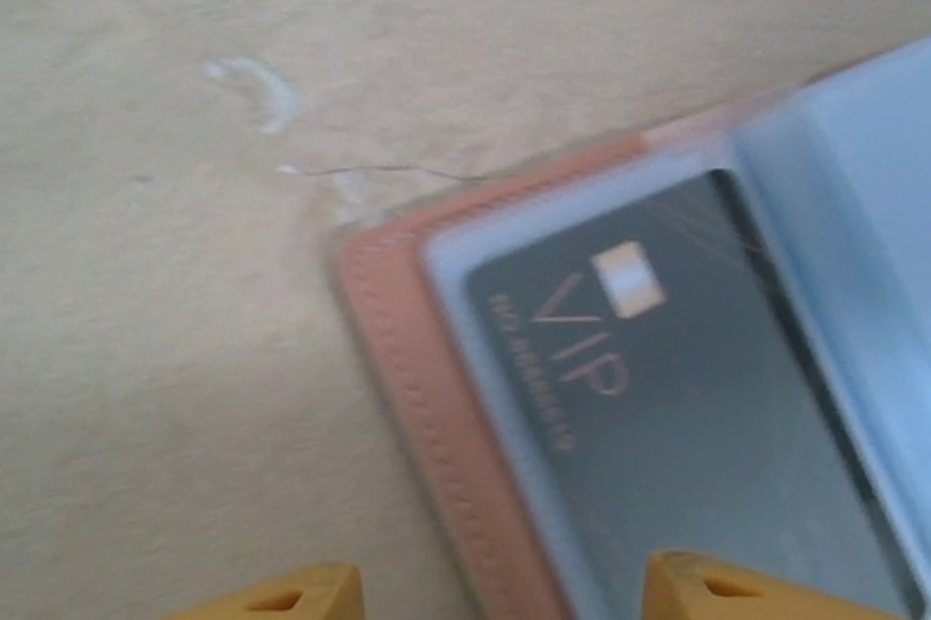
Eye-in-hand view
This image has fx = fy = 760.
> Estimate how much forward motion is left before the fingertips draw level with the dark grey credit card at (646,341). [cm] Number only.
3.7
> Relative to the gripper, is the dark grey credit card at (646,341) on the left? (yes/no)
no
